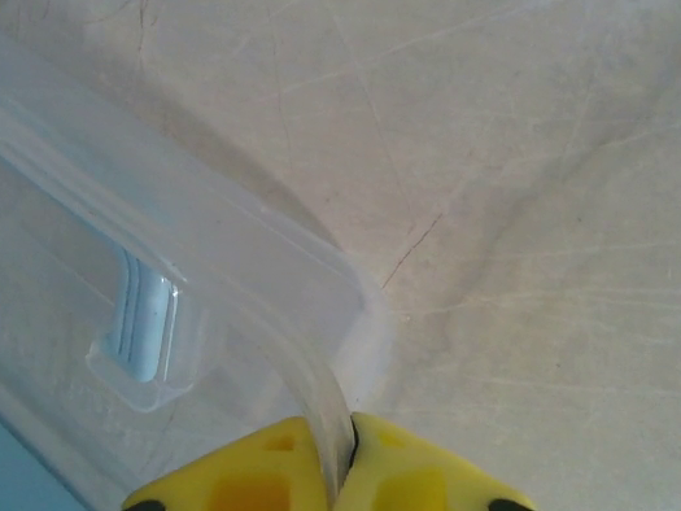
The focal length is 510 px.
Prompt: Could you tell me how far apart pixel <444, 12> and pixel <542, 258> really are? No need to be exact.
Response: approx 2 inches

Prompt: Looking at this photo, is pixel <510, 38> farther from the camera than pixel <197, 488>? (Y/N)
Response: Y

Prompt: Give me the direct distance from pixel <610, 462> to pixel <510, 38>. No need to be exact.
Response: They're about 3 inches apart.

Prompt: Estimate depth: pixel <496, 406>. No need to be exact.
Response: 5 inches, roughly.

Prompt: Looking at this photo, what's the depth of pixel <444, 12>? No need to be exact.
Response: Somewhere near 4 inches.

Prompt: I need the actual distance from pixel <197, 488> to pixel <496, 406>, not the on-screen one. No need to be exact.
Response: Roughly 3 inches in a straight line.

